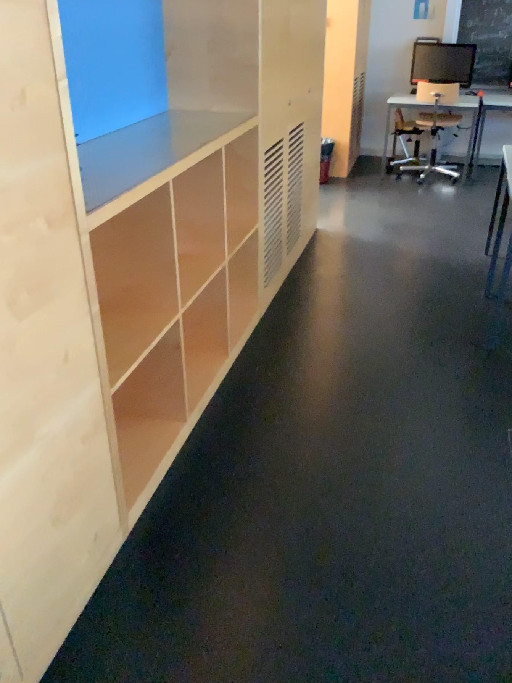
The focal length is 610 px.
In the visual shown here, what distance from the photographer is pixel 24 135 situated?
1.24m

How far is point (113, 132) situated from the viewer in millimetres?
2445

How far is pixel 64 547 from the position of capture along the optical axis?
1620 mm

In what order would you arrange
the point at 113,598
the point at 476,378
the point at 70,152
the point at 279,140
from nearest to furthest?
the point at 70,152
the point at 113,598
the point at 476,378
the point at 279,140

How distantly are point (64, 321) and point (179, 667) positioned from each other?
3.11ft

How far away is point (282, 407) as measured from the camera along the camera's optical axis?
265 cm

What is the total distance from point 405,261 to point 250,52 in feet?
6.09

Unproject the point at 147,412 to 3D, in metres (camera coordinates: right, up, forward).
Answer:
(-0.43, -0.28, 2.44)

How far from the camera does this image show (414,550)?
1.95m

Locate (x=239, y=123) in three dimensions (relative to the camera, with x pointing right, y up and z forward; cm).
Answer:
(-8, 103, 289)

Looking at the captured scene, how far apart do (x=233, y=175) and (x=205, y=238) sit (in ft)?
1.56

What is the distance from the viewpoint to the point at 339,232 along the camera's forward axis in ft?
15.2

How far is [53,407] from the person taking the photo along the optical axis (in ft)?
4.87

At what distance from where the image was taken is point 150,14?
8.49 feet

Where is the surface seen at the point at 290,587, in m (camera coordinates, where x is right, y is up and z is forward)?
(0.10, -0.73, 1.83)

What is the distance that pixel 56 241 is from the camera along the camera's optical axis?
139cm

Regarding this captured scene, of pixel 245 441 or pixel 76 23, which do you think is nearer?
pixel 76 23

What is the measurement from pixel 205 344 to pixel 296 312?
81 cm

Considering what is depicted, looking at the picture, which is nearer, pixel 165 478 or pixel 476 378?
pixel 165 478

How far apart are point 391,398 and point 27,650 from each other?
1734mm

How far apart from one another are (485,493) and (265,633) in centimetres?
95

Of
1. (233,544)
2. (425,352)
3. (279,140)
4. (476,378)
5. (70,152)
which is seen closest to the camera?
(70,152)

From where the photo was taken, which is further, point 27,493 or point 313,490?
point 313,490
